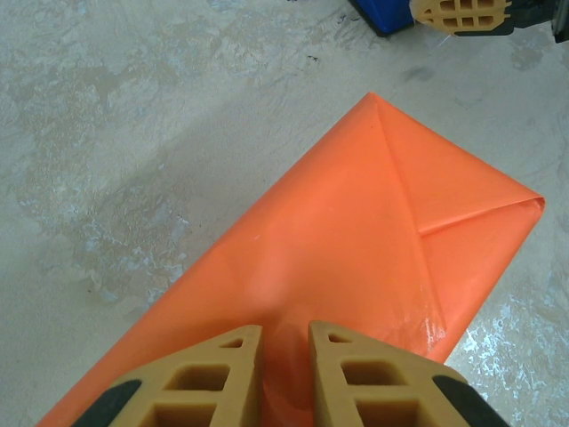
(1) Where in the image do you see the bright orange paper, and how far from the camera (in mm)?
Solution: <355, 232>, 99mm
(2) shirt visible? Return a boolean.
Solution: false
